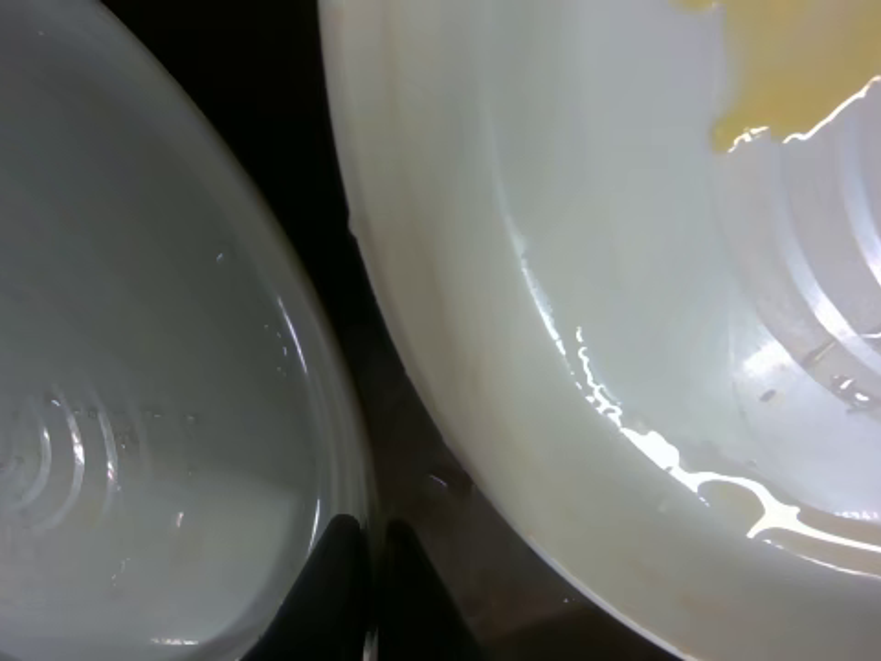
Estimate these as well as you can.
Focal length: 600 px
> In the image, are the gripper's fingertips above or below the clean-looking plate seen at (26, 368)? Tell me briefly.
In the image, the gripper's fingertips are below the clean-looking plate seen at (26, 368).
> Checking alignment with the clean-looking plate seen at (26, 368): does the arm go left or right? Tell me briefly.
The clean-looking plate seen at (26, 368) lies to the gripper's left.
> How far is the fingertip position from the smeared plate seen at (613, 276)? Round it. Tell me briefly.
Straight-line range from the fingertips to the smeared plate seen at (613, 276): 0.06 metres.
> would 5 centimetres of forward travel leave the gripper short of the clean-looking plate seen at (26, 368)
No
